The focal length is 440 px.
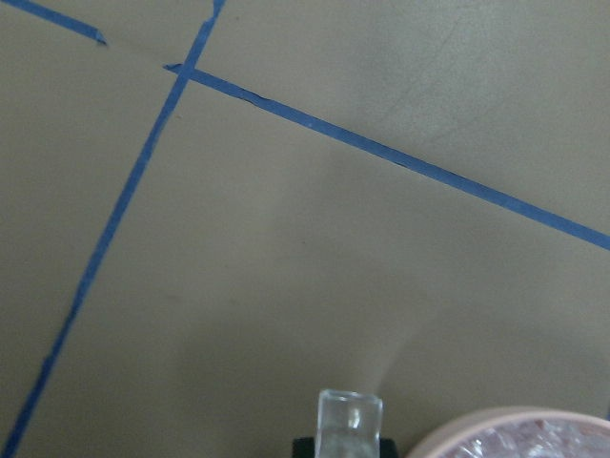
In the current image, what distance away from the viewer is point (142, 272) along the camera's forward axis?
36.9 centimetres

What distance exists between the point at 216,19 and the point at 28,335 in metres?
0.307

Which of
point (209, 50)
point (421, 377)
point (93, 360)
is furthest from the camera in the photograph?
point (209, 50)

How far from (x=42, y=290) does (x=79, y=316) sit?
0.036 m

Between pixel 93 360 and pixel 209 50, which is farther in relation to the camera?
pixel 209 50

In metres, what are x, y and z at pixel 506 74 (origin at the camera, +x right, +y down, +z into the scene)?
(0.163, -0.124, 0.359)

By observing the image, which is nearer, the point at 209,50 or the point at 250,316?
the point at 250,316

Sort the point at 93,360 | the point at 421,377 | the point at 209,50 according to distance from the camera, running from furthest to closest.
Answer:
the point at 209,50 → the point at 93,360 → the point at 421,377

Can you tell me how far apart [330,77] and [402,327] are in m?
0.213

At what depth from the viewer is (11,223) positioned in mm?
372

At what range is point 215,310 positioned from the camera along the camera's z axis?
0.358 meters

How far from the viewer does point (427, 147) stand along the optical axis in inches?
14.09

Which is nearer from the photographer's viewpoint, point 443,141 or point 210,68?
point 443,141

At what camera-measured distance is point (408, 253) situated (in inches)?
13.77

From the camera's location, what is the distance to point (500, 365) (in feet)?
1.101

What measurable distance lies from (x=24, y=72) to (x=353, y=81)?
28.9 centimetres

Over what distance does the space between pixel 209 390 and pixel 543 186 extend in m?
0.311

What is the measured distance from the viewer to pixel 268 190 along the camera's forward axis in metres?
0.365

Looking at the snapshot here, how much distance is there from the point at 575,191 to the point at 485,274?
0.316ft

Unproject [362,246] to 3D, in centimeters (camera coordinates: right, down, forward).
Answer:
(4.5, 1.5, 35.3)

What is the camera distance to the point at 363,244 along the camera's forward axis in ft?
1.160

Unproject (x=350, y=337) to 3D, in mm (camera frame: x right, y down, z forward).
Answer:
(35, 86, 347)

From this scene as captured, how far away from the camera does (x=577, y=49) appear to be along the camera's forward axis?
1.169ft
